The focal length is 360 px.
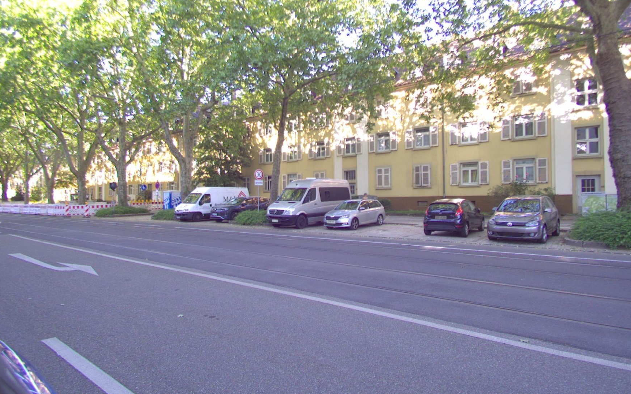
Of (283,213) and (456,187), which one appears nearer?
(283,213)

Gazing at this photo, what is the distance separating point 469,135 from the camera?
86.2 ft

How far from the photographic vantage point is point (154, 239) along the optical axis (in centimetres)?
1325

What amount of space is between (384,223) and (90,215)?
3000 cm

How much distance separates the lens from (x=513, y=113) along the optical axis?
24.4m

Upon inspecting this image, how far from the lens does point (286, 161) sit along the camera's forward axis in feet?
121

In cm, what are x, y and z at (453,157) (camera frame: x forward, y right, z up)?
(2672, 1024, 285)

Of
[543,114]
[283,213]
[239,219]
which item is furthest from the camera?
[543,114]

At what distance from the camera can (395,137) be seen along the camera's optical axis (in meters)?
29.5

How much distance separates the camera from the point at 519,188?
23857mm

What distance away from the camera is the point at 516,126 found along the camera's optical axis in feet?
80.8

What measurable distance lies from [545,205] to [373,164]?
18423 mm

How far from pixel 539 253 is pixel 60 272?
1108 cm

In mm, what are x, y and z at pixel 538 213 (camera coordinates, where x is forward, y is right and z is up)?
(12262, 7493, -549)

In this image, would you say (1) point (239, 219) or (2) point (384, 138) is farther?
(2) point (384, 138)

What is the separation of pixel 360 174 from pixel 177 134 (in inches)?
1106

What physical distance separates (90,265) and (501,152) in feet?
81.5

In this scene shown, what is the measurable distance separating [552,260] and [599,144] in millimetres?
21743

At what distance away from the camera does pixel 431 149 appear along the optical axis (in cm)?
2777

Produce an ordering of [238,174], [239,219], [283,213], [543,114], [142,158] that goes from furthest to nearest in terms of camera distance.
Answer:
[142,158], [238,174], [543,114], [239,219], [283,213]

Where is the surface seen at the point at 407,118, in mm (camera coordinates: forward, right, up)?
(29015, 7392, 6167)

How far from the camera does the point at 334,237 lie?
14200 millimetres

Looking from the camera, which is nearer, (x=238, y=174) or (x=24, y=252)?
(x=24, y=252)
